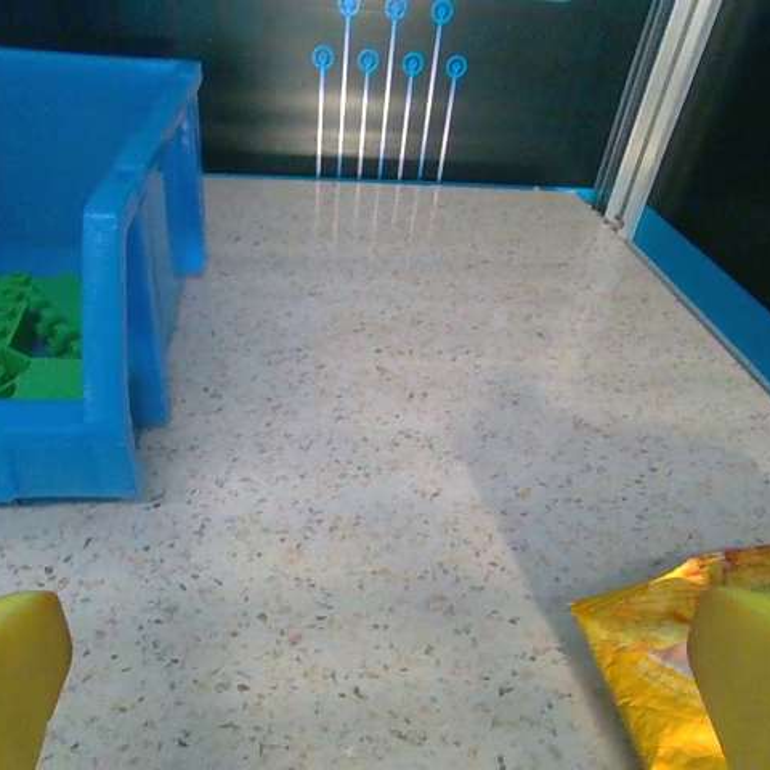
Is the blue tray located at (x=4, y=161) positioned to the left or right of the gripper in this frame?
left

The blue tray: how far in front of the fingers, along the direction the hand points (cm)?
roughly 30.2 centimetres

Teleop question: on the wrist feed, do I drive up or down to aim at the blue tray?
up

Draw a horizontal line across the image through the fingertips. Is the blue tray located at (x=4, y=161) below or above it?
above

